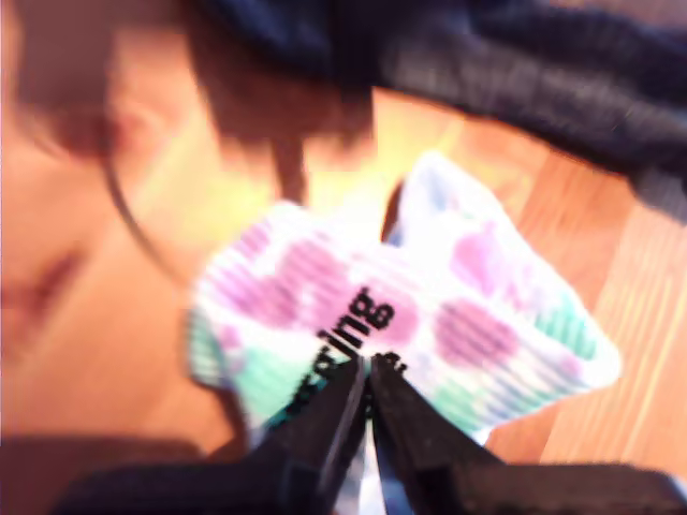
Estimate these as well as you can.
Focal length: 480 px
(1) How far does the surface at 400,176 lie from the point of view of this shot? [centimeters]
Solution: Depth: 20.6 cm.
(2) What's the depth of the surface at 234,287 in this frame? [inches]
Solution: The depth is 6.1 in.
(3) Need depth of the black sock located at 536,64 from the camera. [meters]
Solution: Somewhere near 0.211 m.
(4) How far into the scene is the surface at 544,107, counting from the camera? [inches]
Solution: Depth: 8.4 in.
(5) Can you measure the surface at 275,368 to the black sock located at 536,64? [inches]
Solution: Best guess: 6.7 in.
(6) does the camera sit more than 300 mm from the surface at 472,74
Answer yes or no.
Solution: no
